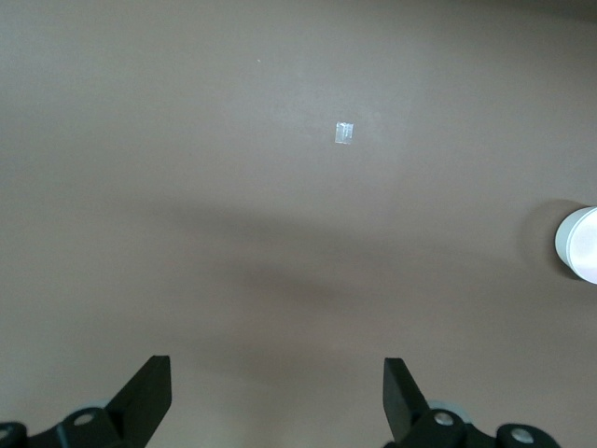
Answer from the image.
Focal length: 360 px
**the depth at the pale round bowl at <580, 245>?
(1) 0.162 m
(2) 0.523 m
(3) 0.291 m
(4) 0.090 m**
2

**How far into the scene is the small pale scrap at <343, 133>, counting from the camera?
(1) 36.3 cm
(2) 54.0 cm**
2

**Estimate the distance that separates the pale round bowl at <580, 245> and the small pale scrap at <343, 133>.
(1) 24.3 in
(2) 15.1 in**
2

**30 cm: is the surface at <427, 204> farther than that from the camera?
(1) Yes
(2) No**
1

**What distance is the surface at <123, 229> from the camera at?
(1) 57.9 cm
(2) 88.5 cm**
1

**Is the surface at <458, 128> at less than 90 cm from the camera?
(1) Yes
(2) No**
1

